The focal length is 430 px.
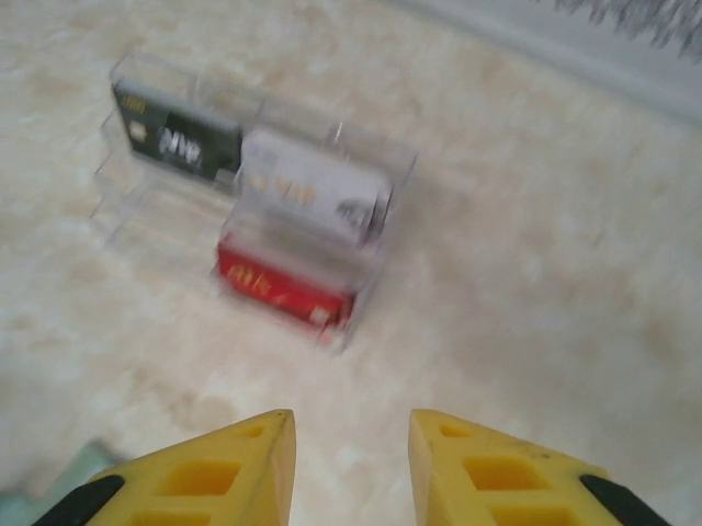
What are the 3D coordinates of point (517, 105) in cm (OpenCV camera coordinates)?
(15.4, -15.0, 39.8)

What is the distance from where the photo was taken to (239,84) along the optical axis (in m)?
0.40

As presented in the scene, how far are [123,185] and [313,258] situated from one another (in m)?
0.17

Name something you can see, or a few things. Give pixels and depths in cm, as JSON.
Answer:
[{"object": "grey card", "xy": [313, 192], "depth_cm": 25.4}, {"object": "dark card", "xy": [177, 136], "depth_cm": 26.6}, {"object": "red card", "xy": [280, 288], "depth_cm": 27.1}]

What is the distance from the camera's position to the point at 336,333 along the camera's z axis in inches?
11.76

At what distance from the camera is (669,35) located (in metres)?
0.38

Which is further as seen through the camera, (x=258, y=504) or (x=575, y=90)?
(x=575, y=90)

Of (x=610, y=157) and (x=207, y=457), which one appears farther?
(x=610, y=157)

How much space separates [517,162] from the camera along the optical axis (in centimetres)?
37.1

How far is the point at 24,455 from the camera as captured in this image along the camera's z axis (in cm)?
26.3

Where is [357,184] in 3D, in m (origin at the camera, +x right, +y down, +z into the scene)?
(0.003, -0.046, 0.239)

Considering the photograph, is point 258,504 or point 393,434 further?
point 393,434

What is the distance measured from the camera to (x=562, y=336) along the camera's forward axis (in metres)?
0.31

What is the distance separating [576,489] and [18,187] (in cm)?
42.1

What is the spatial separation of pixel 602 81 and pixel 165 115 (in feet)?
1.32

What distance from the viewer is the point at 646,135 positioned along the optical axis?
389 millimetres

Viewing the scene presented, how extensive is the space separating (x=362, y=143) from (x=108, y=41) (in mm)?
274

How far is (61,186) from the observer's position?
344 mm
